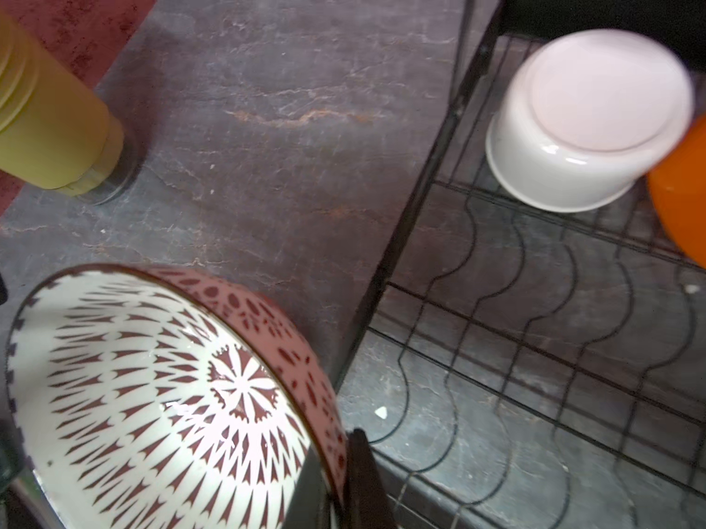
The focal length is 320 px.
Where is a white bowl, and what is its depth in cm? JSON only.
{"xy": [594, 115], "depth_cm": 19.4}
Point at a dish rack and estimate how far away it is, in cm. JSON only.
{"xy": [563, 377], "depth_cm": 21.5}
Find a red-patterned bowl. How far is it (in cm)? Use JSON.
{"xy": [172, 396], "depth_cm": 13.3}
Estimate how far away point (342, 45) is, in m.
0.35
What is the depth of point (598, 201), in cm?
22.1
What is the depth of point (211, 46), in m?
0.39
